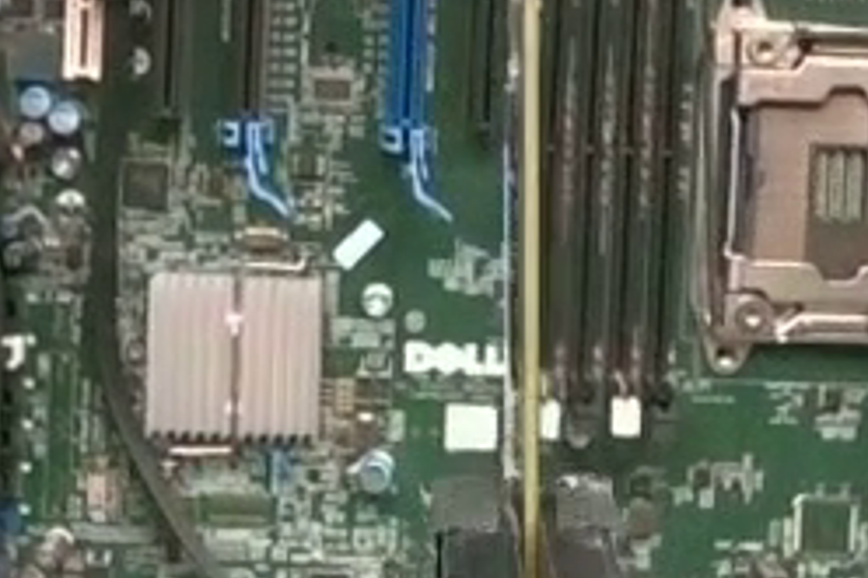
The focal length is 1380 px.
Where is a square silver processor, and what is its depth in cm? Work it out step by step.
Location: (848, 127)
Edges: (843, 29), (843, 345)
Apparent size = 345 - 29 = 316 px
Actual size ≈ 8.4 cm
Depth = focal length * actual size / apparent size = 1380 * 8.4 / 316 = 36.7 cm
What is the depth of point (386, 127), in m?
0.355
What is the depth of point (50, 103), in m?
0.358
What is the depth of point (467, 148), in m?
0.367
